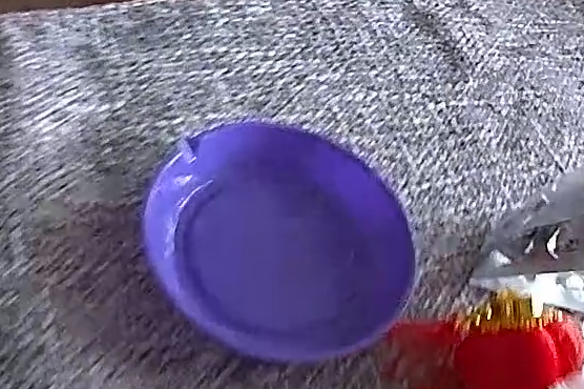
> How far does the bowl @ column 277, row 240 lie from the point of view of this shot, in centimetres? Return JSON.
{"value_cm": 18.8}
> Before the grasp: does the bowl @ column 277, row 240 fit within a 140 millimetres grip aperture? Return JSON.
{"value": true}
